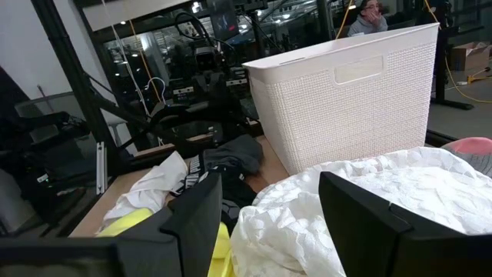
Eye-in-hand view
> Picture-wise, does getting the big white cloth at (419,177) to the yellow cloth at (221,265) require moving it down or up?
Down.
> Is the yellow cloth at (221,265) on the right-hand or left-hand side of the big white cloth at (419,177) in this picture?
Left.
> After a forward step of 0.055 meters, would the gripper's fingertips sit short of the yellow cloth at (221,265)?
Yep.
